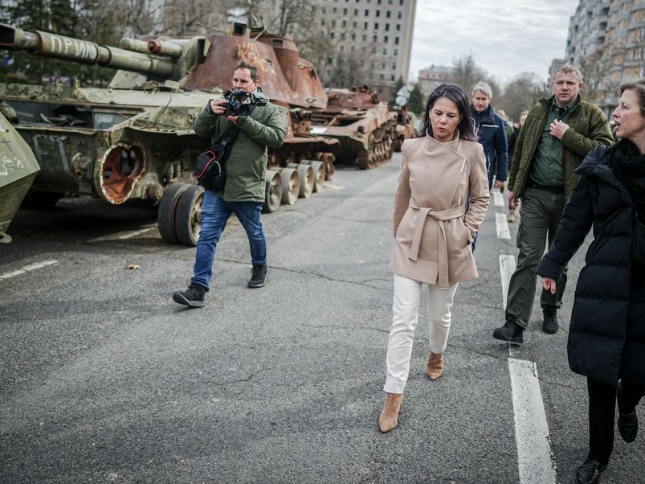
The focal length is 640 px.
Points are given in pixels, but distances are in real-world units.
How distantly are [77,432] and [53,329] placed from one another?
1.64 meters

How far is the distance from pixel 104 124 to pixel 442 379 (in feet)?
17.1

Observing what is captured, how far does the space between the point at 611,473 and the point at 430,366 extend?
49.5 inches

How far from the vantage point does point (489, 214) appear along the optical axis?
11.4 meters

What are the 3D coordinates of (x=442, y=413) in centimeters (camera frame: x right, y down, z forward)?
(67, 96, 353)

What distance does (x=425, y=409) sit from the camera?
3.57 m

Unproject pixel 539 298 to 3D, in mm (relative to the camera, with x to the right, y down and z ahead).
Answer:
(2068, 540, 5984)

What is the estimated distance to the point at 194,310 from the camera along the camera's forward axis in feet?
17.0

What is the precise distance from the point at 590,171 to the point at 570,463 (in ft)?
4.71

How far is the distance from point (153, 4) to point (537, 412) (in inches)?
1248

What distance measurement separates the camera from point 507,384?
395 cm

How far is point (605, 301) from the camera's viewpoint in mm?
2715

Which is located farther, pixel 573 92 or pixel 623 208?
pixel 573 92

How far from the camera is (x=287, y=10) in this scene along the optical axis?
40.7m

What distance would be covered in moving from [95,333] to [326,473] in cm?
240

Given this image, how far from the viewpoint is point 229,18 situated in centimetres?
3725

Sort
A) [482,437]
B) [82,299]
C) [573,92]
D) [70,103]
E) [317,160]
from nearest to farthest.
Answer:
[482,437] → [573,92] → [82,299] → [70,103] → [317,160]

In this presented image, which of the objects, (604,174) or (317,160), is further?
(317,160)

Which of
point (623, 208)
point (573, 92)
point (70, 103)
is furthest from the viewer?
point (70, 103)

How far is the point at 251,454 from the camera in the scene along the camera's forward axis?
3051 millimetres

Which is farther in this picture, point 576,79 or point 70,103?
point 70,103

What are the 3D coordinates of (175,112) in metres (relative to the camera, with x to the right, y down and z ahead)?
(-1.73, -1.52, 7.59)

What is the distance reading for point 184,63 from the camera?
10269mm
